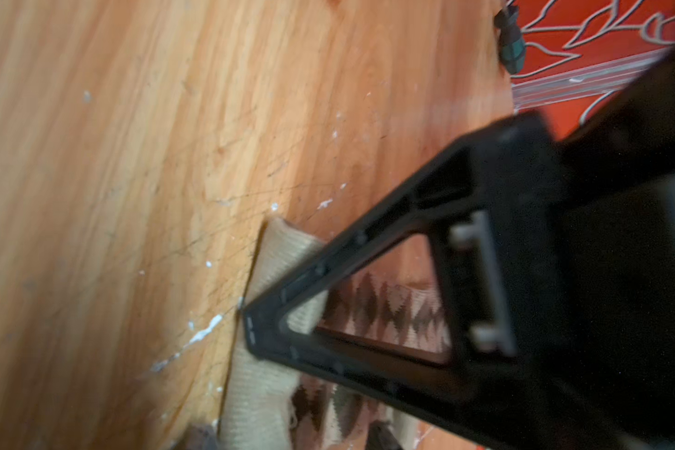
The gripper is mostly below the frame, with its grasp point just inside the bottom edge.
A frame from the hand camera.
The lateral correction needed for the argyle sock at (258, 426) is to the left.
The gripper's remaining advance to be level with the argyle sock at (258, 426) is 0.9 cm.
